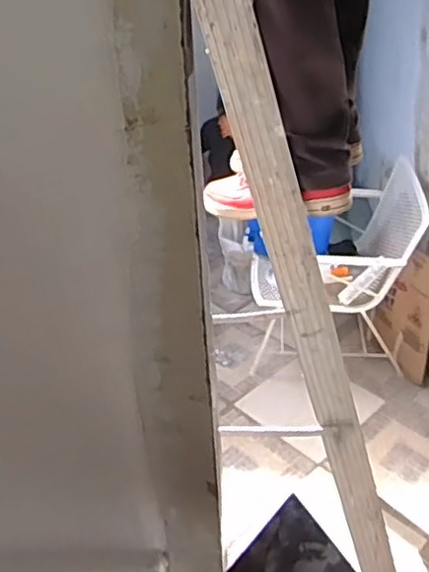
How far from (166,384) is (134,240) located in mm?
116

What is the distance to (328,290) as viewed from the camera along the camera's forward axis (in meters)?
2.690

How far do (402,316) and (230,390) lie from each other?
833mm

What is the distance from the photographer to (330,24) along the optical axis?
90.4 centimetres

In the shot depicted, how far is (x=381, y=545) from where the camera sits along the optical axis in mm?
1558

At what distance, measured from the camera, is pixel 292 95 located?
96.2cm

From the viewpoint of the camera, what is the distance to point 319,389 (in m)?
1.282

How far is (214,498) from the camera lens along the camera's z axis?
0.500 metres

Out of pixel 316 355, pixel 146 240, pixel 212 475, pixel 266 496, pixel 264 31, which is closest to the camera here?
pixel 146 240

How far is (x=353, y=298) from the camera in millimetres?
2723

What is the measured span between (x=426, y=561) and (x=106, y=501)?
1.934 meters

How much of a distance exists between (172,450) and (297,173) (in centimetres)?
65.7

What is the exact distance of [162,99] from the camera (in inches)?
12.84

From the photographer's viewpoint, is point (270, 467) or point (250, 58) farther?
point (270, 467)

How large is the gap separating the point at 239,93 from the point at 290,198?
0.648 ft

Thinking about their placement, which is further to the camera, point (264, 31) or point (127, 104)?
point (264, 31)

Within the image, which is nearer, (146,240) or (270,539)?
(146,240)

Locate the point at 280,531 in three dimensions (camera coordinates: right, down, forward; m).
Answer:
(0.051, 0.188, 0.503)

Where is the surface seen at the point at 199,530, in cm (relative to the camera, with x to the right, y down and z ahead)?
(-1.1, 19.3, 52.1)

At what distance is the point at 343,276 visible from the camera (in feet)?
8.787

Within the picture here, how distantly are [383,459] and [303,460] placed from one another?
30.7cm

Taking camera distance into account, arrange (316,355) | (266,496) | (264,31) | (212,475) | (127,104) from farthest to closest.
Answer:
1. (266,496)
2. (316,355)
3. (264,31)
4. (212,475)
5. (127,104)

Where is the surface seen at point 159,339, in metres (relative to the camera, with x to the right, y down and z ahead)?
(-0.036, 0.034, 0.418)
